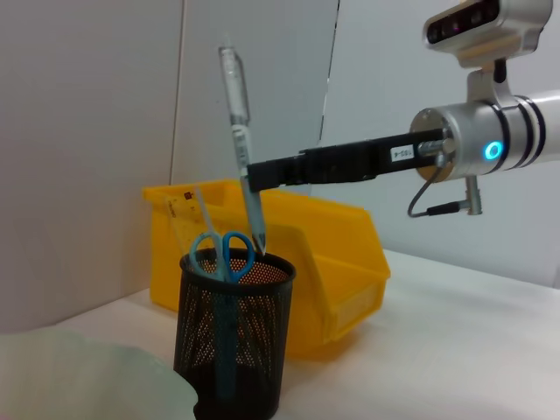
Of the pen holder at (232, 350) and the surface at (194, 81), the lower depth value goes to the pen holder at (232, 350).
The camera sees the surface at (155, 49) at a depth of 53.3 cm.
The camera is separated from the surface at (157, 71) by 54.0 cm.
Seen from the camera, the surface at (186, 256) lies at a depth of 38.5 cm.
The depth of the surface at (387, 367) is 47.7 cm.
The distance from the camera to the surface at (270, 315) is 35.6 cm.
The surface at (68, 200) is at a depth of 47.5 cm.
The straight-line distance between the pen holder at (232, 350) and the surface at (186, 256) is 7.5 cm.
